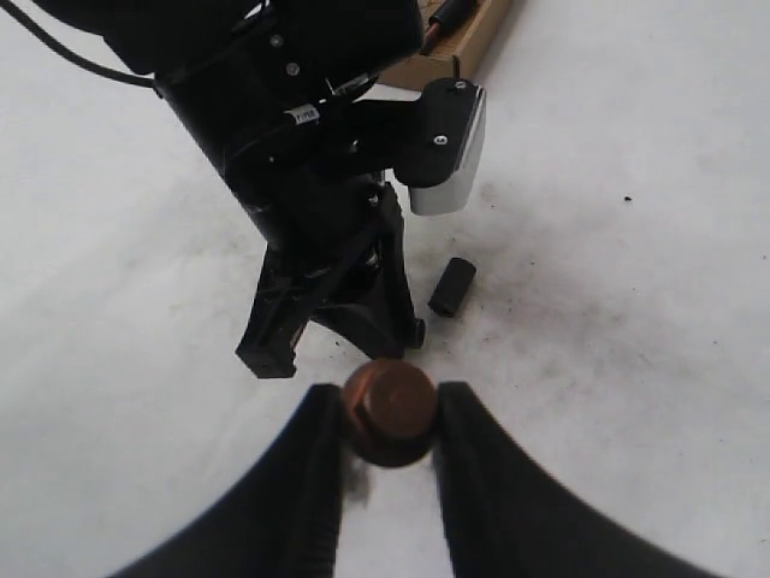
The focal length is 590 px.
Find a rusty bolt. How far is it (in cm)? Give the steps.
Location: (388, 402)
Opposite edges: (388, 359), (388, 466)
Span in pixels = 466 - 359 = 107 px
True span ~ 1.9 cm
Distance from the camera = focal length * true span / span in pixels = 590 * 1.9 / 107 = 10.5 cm
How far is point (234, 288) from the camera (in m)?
0.407
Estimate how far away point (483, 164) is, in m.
0.414
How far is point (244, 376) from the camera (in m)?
0.373
